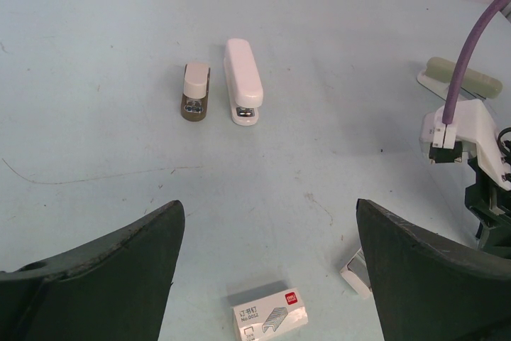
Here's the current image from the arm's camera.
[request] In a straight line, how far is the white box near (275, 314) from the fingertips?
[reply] 121 millimetres
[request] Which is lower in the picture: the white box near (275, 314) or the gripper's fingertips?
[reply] the white box near (275, 314)
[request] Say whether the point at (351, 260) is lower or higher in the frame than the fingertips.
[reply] lower
